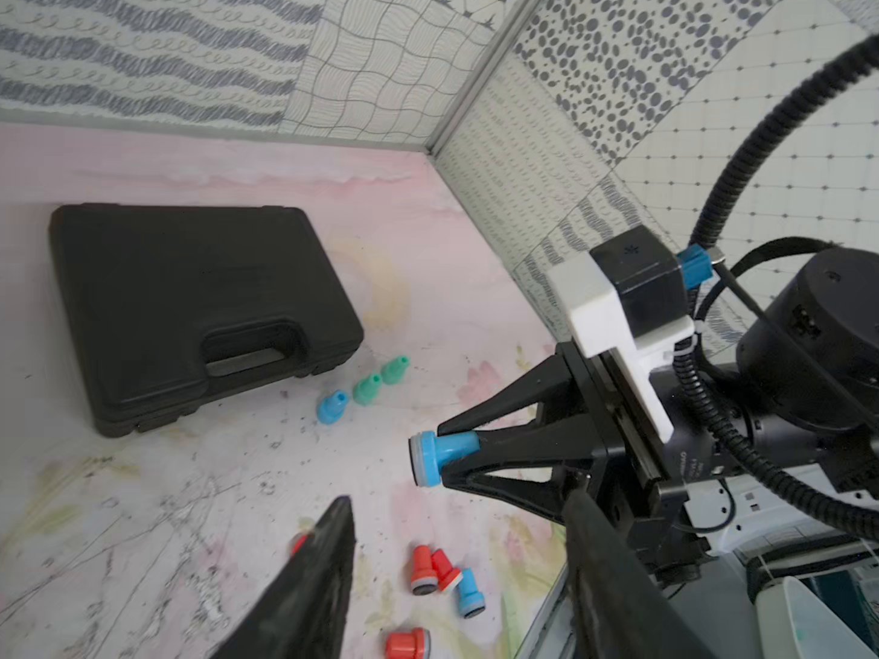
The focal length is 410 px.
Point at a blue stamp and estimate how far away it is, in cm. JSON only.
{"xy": [442, 455], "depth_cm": 21.0}
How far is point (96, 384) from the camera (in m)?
0.29
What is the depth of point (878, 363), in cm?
15.7
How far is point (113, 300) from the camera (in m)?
0.32
